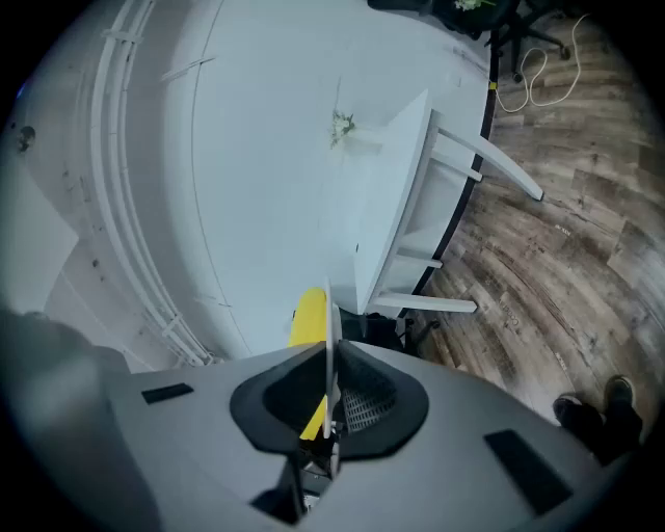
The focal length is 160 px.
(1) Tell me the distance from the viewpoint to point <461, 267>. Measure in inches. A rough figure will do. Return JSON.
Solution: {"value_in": 40}
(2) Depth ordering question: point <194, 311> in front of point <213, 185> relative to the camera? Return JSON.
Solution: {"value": false}
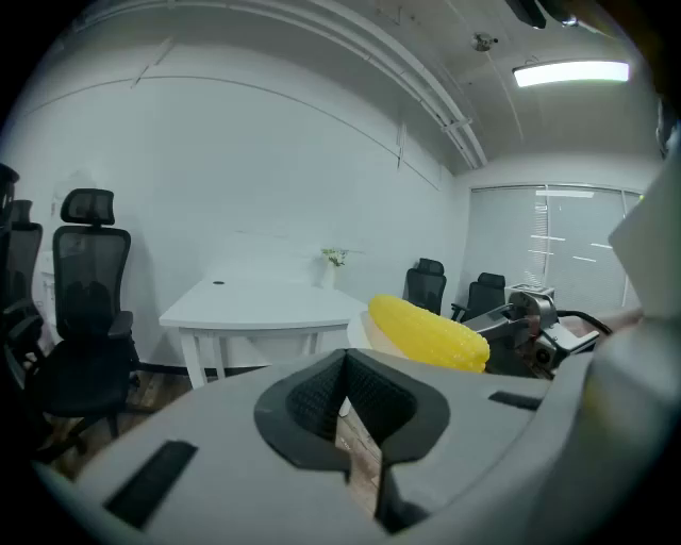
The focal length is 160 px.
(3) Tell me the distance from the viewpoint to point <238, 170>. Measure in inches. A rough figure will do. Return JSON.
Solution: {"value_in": 33}
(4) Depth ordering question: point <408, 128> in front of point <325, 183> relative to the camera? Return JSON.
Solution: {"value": false}
